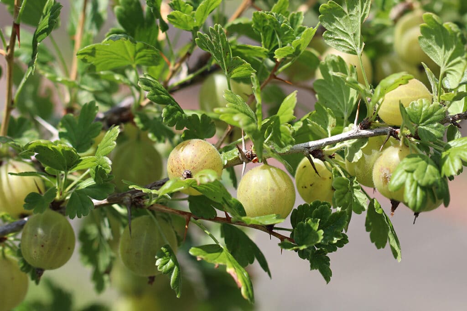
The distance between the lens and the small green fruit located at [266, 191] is 0.20 m.
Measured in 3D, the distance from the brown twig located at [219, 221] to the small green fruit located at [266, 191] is 0.02 m.
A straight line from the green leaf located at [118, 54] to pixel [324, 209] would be 0.09 m long.
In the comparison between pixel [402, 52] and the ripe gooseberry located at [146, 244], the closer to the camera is the ripe gooseberry located at [146, 244].
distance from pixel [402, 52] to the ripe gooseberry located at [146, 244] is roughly 0.14 m
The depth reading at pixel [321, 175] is 0.22 m.
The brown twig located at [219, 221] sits 0.22 m from the camera.
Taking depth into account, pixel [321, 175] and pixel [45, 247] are 0.09 m apart.
